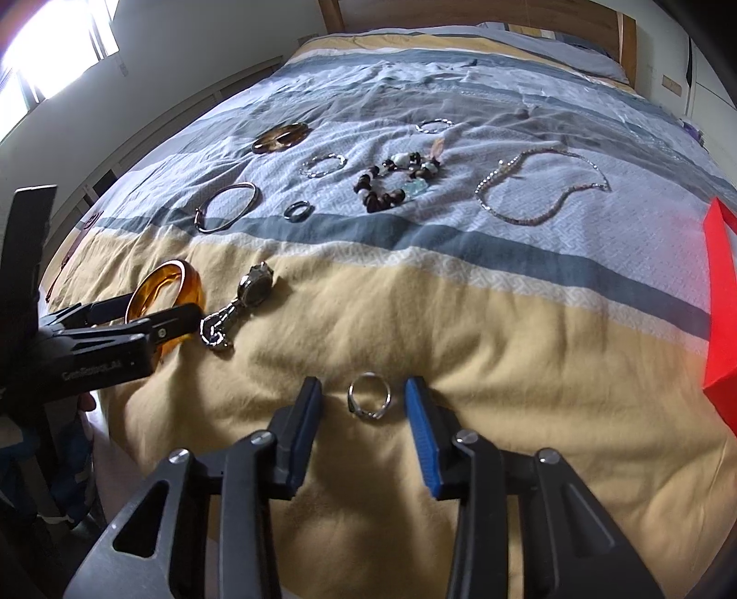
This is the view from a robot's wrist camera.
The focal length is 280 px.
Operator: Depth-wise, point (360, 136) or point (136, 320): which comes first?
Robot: Point (136, 320).
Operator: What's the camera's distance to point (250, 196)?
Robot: 228mm.
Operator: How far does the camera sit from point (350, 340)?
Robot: 125mm.
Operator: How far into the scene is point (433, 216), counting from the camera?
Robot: 163mm.
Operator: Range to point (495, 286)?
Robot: 128mm.
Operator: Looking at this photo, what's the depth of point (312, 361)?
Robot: 123mm.
